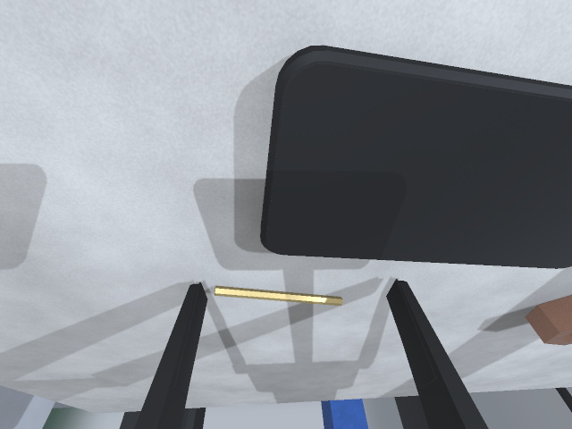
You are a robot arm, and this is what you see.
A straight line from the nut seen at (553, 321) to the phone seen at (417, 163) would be 165 millimeters long.
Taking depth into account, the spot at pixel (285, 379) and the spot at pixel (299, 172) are 262 millimeters apart.
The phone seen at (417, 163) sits 69 millimeters from the camera.
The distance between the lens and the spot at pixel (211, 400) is 317 millimeters.
